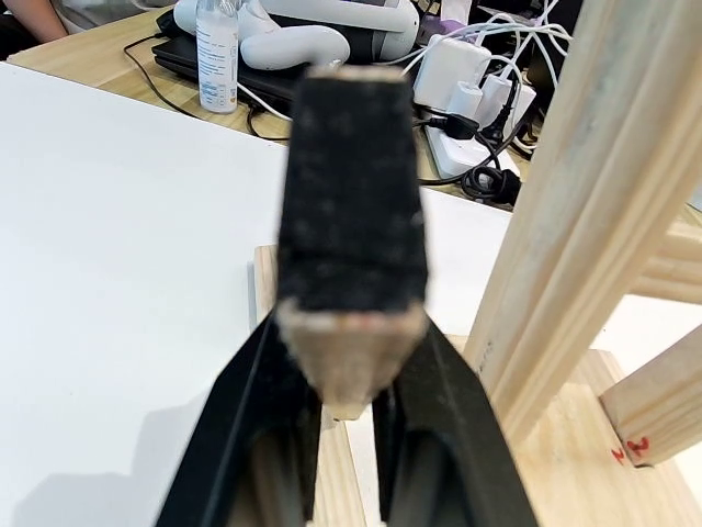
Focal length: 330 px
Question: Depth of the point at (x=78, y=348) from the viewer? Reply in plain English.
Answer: The point at (x=78, y=348) appears at a camera distance of 7 inches.

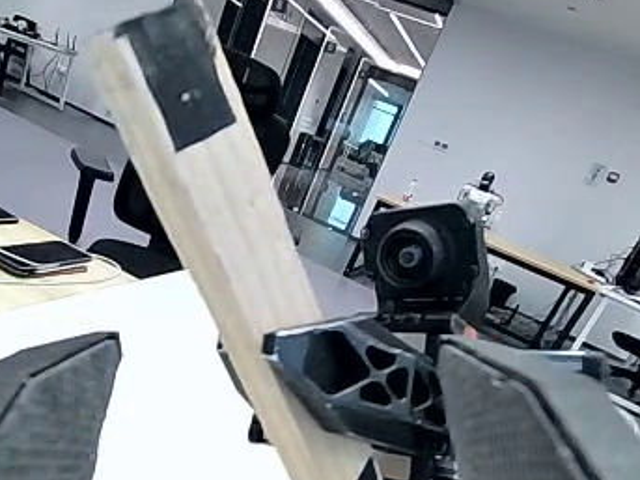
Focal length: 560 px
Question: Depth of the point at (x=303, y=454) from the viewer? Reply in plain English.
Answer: The point at (x=303, y=454) appears at a camera distance of 6 inches.

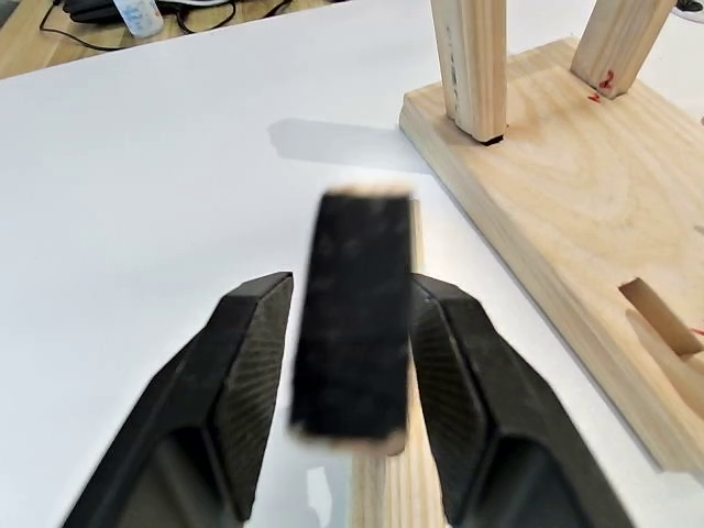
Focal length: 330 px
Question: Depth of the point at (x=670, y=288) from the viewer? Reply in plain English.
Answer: The point at (x=670, y=288) appears at a camera distance of 6 inches.

